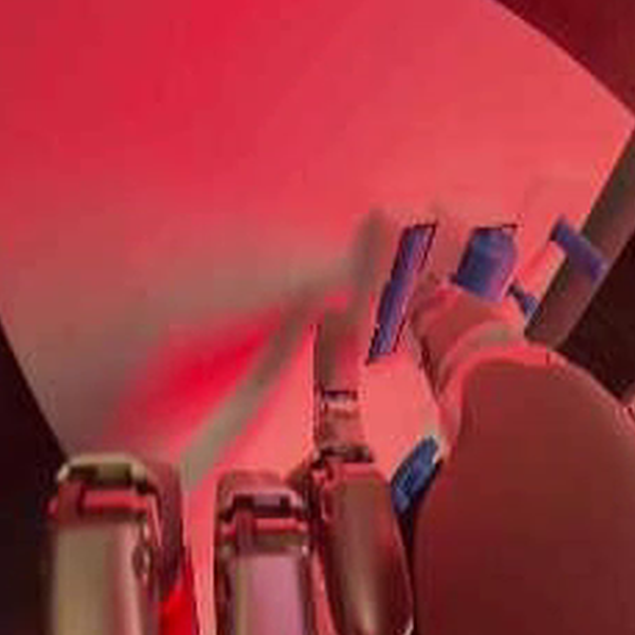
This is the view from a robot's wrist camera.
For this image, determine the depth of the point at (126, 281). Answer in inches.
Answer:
3.4 in
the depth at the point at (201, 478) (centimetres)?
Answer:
14.0 cm
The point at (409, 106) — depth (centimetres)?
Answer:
11.0 cm
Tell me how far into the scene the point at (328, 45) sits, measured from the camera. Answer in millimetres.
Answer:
86 mm
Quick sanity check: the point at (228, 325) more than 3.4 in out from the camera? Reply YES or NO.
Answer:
YES
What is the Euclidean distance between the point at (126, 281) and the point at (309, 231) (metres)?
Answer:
0.054 m
